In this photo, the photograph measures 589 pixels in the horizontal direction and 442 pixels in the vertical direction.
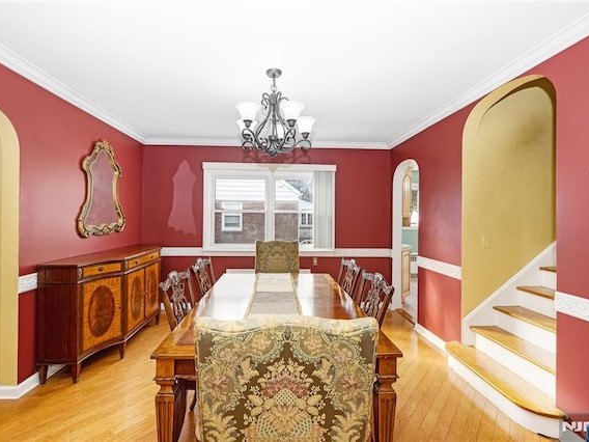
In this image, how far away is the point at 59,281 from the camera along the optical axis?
2852mm

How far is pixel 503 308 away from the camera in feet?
10.9

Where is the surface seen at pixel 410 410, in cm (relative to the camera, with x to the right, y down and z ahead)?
(86, 140, 252)

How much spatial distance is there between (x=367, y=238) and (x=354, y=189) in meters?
0.79

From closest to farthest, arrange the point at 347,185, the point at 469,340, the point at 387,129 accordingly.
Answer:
1. the point at 469,340
2. the point at 387,129
3. the point at 347,185

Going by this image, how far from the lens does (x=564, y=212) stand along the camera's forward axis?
223cm

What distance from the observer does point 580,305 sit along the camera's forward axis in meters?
2.10

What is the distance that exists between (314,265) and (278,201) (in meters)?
1.13

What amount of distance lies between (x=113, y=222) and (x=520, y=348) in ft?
14.5

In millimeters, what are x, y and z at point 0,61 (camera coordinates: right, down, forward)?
(-2120, -1148, 2447)

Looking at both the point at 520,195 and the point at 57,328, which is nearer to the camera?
the point at 57,328

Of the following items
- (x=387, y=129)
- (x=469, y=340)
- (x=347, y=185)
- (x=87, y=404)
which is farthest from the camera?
(x=347, y=185)

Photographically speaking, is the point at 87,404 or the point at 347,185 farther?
the point at 347,185

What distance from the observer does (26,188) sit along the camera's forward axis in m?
2.72

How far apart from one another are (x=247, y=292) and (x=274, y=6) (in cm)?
196

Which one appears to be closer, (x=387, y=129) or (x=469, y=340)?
(x=469, y=340)

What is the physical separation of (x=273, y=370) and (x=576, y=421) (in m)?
2.23

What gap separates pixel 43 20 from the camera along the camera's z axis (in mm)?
2064

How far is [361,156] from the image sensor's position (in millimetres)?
5296

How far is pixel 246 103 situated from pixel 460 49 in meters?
1.56

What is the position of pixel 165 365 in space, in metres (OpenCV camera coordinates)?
(-0.60, 0.67, 1.58)

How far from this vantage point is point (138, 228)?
495 cm

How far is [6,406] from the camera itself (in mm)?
2527
